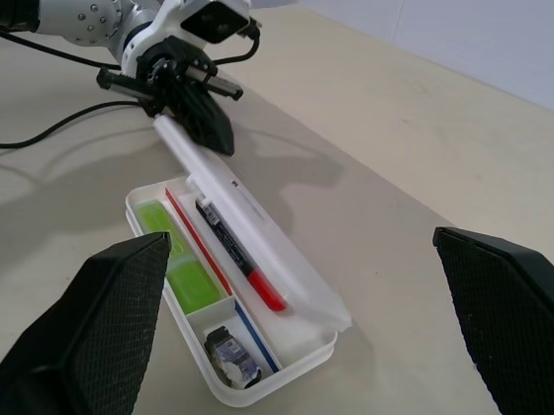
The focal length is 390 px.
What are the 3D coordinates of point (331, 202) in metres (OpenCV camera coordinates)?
(0.052, -0.005, 0.367)

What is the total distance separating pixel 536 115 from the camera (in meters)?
0.572

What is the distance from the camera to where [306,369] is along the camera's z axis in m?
0.233

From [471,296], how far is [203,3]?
0.926 feet

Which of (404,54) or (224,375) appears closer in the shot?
(224,375)

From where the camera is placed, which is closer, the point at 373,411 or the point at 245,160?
the point at 373,411

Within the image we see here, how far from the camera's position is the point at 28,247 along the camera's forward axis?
0.293 m

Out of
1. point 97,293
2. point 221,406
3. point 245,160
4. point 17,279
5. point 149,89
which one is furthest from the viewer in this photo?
point 245,160

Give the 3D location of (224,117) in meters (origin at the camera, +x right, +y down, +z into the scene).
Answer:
(-0.045, -0.078, 0.335)

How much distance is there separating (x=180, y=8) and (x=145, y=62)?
0.178 ft

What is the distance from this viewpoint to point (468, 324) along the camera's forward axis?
0.086m

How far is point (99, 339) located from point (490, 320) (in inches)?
2.88

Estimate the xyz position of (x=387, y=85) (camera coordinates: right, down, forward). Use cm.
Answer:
(17.3, -19.2, 61.3)

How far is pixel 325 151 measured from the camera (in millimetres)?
438

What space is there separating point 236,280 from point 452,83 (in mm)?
550

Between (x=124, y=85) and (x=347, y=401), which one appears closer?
(x=347, y=401)

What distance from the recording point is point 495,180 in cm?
42.7

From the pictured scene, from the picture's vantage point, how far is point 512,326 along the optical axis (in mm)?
71

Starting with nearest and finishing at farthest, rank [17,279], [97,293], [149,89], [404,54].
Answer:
[97,293] → [17,279] → [149,89] → [404,54]

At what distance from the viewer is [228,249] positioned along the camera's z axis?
0.296 m

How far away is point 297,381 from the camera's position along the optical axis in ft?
0.755

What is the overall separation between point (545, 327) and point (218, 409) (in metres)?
0.194

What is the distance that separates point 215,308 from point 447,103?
0.492 meters
